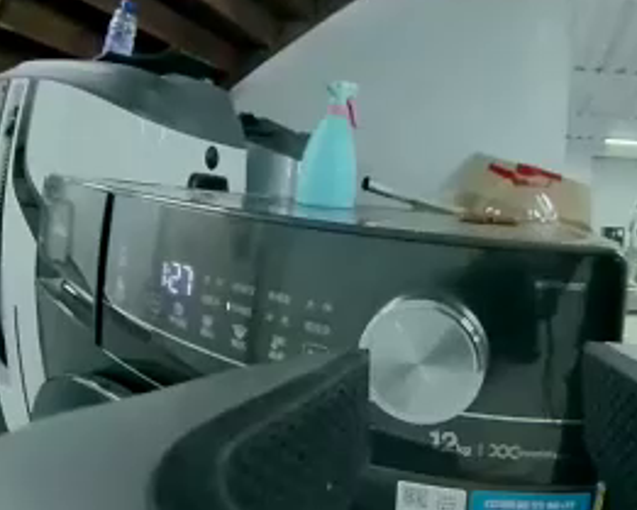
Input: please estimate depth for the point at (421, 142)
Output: 161 cm
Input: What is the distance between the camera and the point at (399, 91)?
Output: 162 cm
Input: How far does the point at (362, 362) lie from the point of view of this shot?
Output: 10 cm
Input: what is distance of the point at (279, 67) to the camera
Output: 191 cm
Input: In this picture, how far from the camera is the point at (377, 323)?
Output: 19 cm
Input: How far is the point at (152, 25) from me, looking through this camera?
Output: 155 cm
